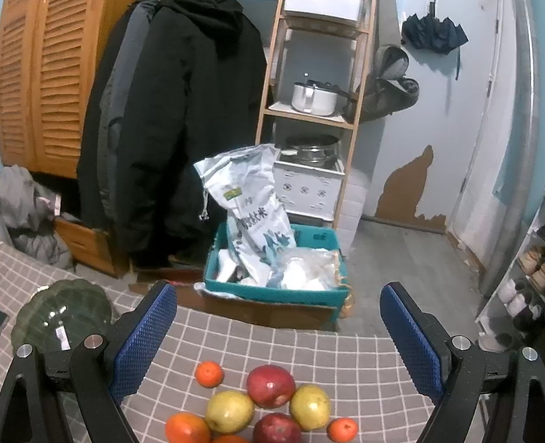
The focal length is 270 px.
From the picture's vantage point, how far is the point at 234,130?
760 millimetres

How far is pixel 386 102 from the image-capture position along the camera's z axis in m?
0.77

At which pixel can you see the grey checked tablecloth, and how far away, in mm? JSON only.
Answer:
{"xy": [349, 358], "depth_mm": 456}

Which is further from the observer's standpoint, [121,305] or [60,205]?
[60,205]

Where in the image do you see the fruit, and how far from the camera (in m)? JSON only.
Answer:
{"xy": [230, 412], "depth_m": 0.305}

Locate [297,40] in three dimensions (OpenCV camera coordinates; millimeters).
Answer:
(96, -714, 915)

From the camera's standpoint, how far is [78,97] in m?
0.65

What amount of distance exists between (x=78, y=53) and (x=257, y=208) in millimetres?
771

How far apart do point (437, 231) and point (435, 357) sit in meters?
2.02

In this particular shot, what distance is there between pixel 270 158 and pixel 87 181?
0.56 metres

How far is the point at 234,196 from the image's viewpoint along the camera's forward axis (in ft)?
2.12

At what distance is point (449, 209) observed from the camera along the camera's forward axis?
65.26 inches

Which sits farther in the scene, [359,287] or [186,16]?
[359,287]

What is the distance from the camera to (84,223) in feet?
2.45

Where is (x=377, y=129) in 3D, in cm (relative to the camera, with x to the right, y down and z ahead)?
(43.8, -38.3, 104.4)

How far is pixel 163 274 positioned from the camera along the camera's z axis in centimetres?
94.7

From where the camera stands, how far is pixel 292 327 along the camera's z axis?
70.1cm

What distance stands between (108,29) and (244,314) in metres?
0.93

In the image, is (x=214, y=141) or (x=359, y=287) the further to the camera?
(x=359, y=287)
